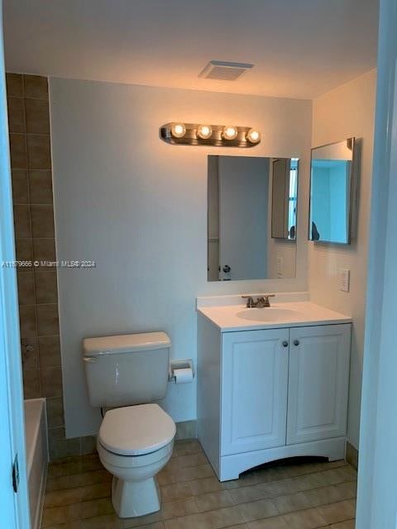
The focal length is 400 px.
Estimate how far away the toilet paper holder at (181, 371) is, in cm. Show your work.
Edges: (169, 372), (193, 372)
Physical size ≈ 16.3 cm
Apparent size = 193 - 169 = 24 px
Distance = focal length × physical size / apparent size = 400 × 16.3 / 24 = 271.7 cm
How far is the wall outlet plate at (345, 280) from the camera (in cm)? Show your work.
Edges: (345, 269), (344, 292)
Physical size ≈ 14.3 cm
Apparent size = √((345 - 344)² + (292 - 269)²) = 23 px
Distance = focal length × physical size / apparent size = 400 × 14.3 / 23 = 248.7 cm
